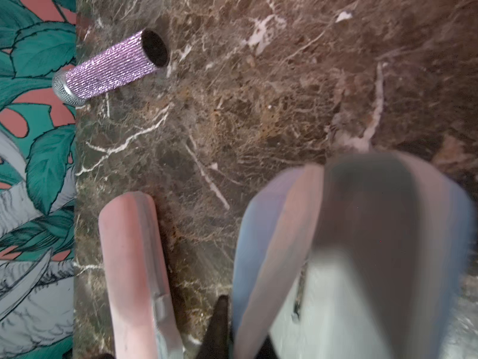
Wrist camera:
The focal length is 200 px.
Tell me the end-effector-frame translation to the glittery microphone @ 133,57. Answer in a sentence.
Answer:
It's 11.2 cm to the left, 10.5 cm up and 18.8 cm forward.
